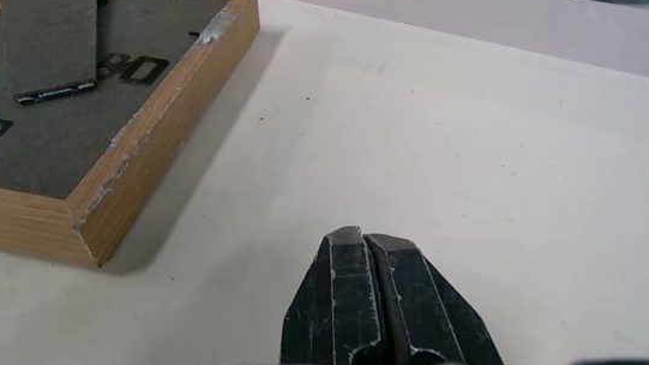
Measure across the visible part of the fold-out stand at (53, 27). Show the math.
Physical size ≈ 4.0 cm
Edge pixels: (1, 27), (96, 27)
Apparent size = 96 - 1 = 95 px
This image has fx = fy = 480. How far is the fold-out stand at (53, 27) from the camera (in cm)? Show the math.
Depth = focal length * physical size / apparent size = 480 * 4.0 / 95 = 20.2 cm
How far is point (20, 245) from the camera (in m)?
0.14
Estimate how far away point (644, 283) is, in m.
0.14
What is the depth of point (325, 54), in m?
0.23
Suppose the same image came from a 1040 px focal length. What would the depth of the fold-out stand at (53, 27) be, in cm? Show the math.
Depth = focal length * physical size / apparent size = 1040 * 4.0 / 95 = 43.8 cm
